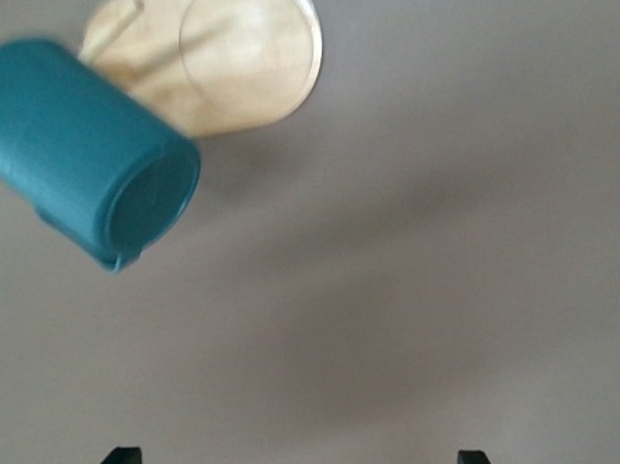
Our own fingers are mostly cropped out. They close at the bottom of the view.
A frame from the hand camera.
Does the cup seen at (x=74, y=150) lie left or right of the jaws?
Left
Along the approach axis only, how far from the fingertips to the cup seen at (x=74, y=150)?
0.089 m
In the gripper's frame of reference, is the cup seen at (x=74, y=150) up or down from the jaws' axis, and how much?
0.105 m up
